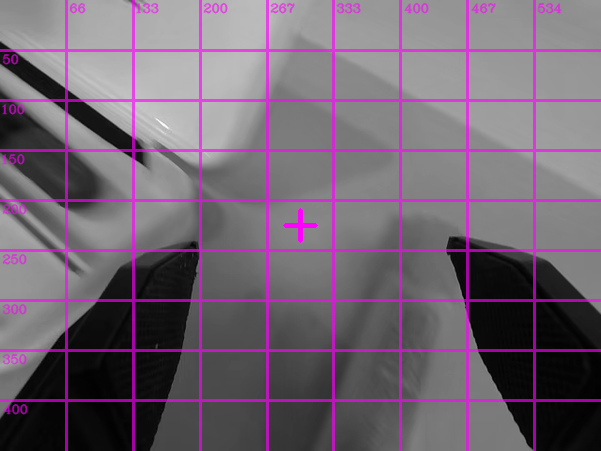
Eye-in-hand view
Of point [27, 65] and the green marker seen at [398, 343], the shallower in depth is the green marker seen at [398, 343].
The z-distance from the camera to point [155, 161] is 0.155 m.
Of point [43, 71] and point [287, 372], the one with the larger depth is point [43, 71].
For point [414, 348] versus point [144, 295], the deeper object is point [414, 348].
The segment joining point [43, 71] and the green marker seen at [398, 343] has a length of 0.189 m.
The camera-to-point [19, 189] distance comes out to 0.145 m.
